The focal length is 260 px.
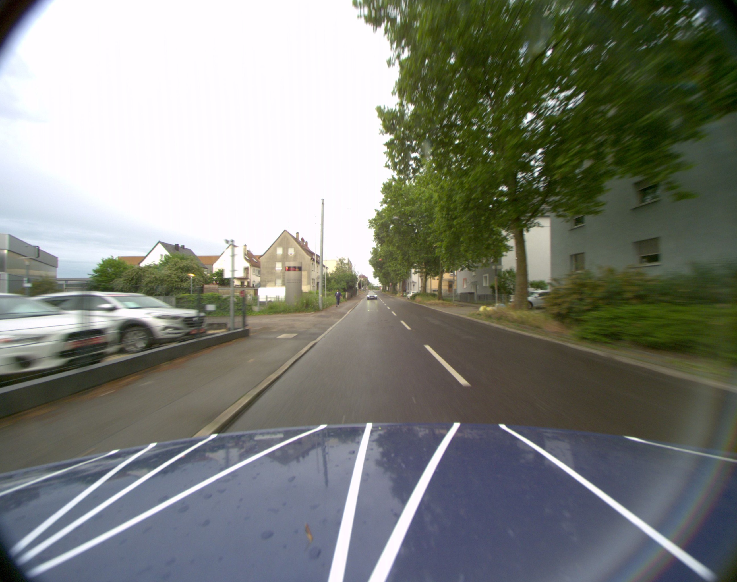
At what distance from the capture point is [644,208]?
1103 centimetres

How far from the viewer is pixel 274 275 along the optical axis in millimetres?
45879

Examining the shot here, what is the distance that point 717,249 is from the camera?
8721 mm

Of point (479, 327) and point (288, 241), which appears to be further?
point (288, 241)

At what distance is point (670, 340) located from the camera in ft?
15.0

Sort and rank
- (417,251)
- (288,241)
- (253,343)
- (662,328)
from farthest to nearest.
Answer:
(288,241) > (417,251) > (253,343) > (662,328)

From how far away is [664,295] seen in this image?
568 cm

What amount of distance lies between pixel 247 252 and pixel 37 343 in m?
61.1

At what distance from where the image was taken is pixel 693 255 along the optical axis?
30.7ft

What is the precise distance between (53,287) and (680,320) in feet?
118

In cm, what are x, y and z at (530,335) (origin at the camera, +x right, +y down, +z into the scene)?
(520, 136, 841)

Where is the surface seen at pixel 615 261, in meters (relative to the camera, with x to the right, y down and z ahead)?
(11.75, -1.55, 12.38)

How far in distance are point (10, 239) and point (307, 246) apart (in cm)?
3886

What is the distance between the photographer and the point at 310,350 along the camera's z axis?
24.1 feet

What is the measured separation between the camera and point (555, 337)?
7.59 metres

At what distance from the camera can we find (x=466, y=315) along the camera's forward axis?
14857 millimetres

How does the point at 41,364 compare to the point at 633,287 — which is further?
the point at 633,287

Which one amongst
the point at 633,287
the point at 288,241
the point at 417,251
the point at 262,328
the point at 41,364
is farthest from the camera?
the point at 288,241

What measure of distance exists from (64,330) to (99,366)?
822 mm

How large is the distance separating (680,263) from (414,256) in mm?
22813

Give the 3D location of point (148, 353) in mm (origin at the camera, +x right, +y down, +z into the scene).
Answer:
(-5340, 1448, 6232)

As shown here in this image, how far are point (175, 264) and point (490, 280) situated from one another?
47935 mm

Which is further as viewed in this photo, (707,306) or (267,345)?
(267,345)
